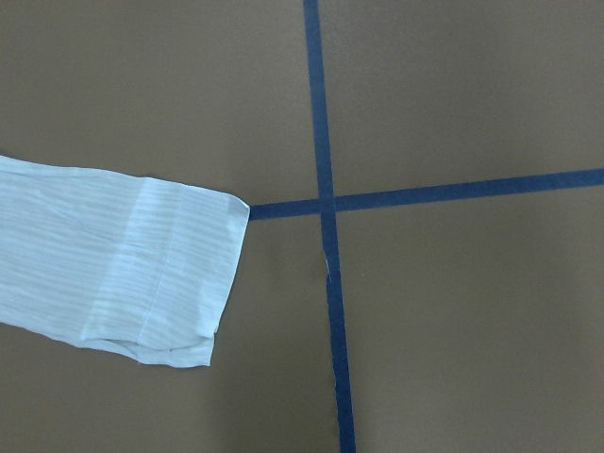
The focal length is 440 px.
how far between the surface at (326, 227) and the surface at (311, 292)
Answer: 0.043 m
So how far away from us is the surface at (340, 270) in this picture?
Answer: 0.282 m
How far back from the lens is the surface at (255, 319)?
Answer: 0.288 m
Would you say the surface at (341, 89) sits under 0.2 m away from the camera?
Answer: No
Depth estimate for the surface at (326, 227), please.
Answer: 0.285 m
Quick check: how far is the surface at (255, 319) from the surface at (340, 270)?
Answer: 0.065 m
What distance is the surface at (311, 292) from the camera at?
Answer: 0.284 m
